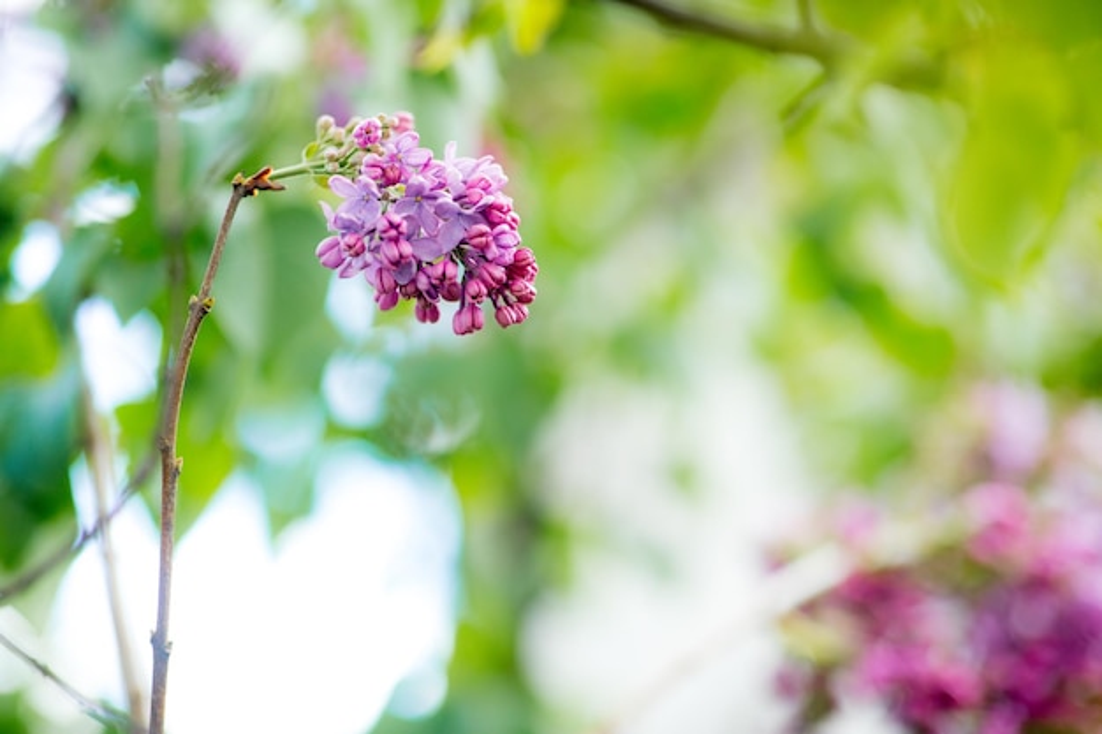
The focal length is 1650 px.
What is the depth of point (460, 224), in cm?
42.5
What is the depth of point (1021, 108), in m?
0.52
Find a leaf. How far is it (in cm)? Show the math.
Pixel: (1011, 161)
Opposite edges: (993, 280), (1027, 44)
Span in the image = sqrt((1027 - 993)^2 + (280 - 44)^2) = 238 px
Real span: about 7.5 cm
Distance = focal length * real span / span in the image = 1650 * 7.5 / 238 = 52.0 cm
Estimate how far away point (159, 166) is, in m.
0.68
